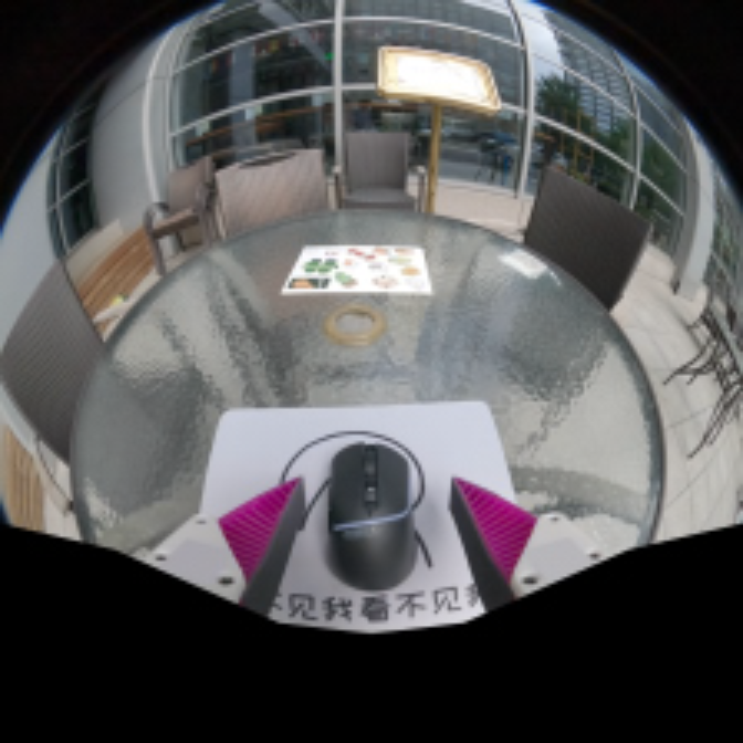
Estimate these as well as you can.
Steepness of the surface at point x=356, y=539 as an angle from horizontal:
18°
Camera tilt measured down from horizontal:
50°
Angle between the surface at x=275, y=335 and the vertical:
90°
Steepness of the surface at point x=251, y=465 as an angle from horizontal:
1°
